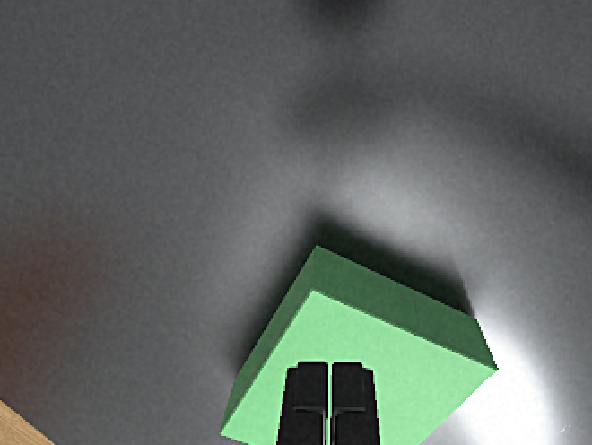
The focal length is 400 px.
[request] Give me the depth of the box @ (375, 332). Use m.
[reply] 0.172
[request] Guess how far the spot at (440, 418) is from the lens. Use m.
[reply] 0.195
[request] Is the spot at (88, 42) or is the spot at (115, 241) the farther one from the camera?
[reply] spot at (115, 241)
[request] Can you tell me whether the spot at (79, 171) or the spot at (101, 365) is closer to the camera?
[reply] spot at (79, 171)
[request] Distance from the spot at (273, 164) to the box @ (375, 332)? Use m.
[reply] 0.087
